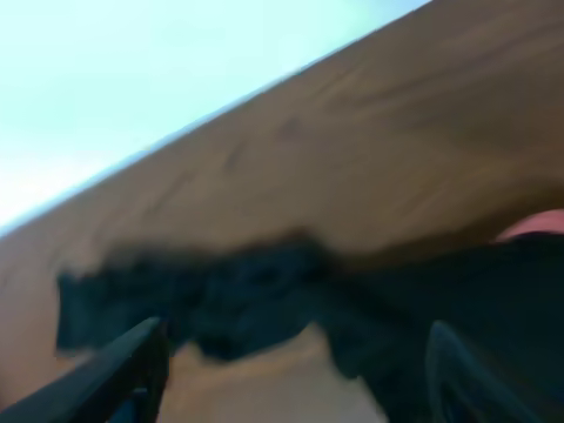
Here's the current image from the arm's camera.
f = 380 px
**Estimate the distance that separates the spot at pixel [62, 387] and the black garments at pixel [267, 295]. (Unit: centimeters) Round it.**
around 36 cm

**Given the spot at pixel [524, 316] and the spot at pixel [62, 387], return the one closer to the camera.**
the spot at pixel [62, 387]

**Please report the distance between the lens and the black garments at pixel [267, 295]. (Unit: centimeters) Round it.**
around 42 cm

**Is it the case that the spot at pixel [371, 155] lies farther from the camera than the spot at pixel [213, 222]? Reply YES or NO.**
NO

